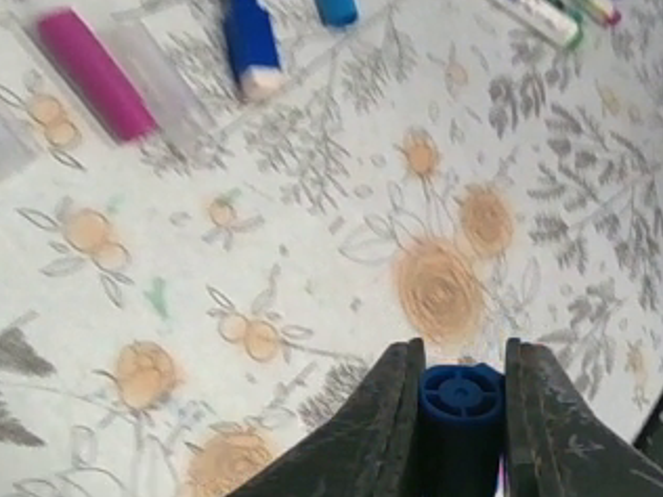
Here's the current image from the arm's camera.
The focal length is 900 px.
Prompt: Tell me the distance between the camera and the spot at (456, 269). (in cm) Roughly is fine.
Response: 34 cm

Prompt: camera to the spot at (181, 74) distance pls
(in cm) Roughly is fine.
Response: 30 cm

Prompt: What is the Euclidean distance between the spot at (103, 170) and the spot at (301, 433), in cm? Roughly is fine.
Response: 10 cm

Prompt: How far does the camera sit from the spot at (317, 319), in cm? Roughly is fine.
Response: 30 cm

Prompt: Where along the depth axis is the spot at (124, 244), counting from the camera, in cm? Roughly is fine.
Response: 28 cm

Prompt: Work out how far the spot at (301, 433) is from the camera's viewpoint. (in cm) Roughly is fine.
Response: 29 cm

